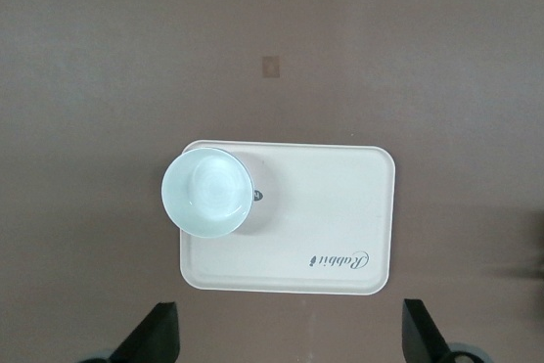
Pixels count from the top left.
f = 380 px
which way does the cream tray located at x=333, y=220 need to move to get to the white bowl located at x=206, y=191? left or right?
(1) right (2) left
(2) left

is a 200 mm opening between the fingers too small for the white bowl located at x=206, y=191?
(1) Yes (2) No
(2) No

